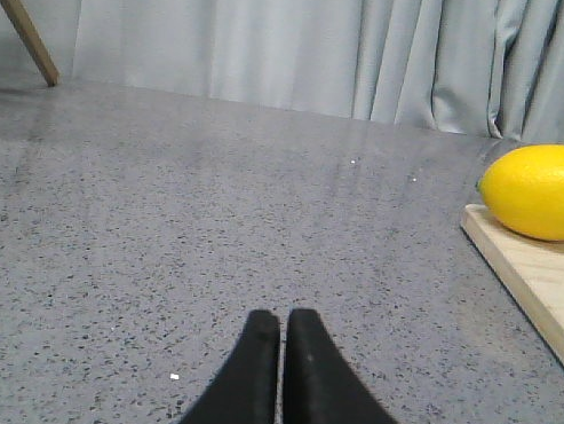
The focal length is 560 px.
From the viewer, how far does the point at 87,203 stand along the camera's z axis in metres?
0.395

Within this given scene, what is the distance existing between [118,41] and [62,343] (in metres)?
0.558

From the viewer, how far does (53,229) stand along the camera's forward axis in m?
0.354

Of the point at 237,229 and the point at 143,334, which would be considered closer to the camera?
the point at 143,334

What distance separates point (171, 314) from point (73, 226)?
115 mm

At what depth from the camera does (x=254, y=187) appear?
1.548 ft

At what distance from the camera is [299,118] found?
0.722 m

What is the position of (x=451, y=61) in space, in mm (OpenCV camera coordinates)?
(223, -198, 737)

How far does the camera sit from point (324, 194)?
478 millimetres

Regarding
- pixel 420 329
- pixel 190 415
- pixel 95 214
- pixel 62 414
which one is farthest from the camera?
pixel 95 214

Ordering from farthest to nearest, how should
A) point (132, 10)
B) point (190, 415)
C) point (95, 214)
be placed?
point (132, 10)
point (95, 214)
point (190, 415)

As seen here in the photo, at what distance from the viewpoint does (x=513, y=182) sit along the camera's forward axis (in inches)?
15.07

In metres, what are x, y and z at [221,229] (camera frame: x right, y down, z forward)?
(-0.042, 0.012, 0.387)

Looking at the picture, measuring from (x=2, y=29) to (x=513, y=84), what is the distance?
66.7cm

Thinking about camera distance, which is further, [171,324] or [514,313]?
[514,313]

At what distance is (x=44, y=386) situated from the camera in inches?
9.11

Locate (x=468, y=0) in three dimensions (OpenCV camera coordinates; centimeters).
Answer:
(23.2, -26.3, 69.5)

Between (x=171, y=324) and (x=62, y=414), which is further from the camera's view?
(x=171, y=324)

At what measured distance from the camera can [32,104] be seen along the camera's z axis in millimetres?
603

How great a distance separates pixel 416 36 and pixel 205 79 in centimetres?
28.3

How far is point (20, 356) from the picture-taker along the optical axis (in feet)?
0.806

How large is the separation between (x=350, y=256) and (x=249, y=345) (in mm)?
286

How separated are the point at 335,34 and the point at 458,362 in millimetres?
533
